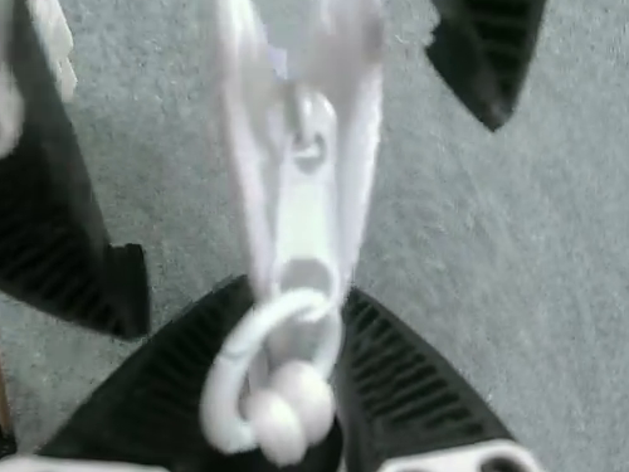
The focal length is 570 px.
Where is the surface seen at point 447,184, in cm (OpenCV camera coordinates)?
(7.8, -3.0, 33.5)

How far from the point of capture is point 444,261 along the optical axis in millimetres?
331

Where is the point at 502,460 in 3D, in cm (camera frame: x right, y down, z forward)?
(2.6, 3.1, 8.1)

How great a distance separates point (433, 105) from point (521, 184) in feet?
0.243

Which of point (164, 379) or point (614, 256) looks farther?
point (614, 256)

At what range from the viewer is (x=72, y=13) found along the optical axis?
28.6cm

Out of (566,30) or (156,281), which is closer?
(156,281)

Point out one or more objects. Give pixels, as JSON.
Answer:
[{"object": "pouch", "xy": [245, 33]}]

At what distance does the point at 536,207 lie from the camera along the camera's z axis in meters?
0.351

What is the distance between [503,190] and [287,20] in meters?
0.162

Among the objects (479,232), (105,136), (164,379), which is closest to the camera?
(164,379)

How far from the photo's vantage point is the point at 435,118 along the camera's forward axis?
335 millimetres

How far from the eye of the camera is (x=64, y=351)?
0.276 metres

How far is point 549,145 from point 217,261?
0.714 ft

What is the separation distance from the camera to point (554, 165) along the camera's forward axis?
0.356 m

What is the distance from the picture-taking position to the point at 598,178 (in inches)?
14.33

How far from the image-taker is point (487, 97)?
4.10 inches

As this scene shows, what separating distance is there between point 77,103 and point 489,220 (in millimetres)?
237
